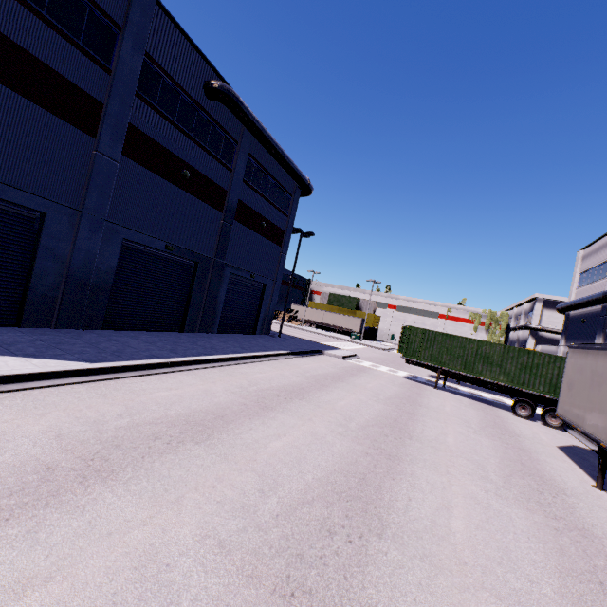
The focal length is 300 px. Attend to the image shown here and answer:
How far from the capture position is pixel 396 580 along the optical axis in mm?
3867

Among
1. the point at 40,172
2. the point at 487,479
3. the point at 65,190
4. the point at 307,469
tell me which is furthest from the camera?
the point at 65,190

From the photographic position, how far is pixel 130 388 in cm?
838

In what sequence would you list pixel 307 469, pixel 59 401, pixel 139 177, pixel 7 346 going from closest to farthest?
pixel 307 469 < pixel 59 401 < pixel 7 346 < pixel 139 177

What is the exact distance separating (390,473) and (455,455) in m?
3.13

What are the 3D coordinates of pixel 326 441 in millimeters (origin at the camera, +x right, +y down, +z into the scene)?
(588, 3492, 7680)

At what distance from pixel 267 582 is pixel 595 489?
9.91 meters

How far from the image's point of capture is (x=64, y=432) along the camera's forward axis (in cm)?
559

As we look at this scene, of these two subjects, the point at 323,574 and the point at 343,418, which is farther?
the point at 343,418

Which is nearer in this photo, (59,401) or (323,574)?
(323,574)

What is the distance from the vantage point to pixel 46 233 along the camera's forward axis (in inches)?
456

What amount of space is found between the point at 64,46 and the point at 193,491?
50.6 feet

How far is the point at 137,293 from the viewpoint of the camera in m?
15.7

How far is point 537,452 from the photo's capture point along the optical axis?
10.5 meters

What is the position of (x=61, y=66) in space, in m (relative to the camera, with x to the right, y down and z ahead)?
(-8.82, -8.61, 11.05)

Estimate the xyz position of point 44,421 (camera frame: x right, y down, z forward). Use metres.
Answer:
(-4.94, 2.25, 5.78)

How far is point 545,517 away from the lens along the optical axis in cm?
627

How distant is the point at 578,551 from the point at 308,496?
4.85m

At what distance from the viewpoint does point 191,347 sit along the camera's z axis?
14391 mm

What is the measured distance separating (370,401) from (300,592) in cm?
965

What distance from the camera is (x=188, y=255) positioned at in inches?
703

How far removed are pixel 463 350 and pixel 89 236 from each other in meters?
20.4

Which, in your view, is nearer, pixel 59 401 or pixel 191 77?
pixel 59 401
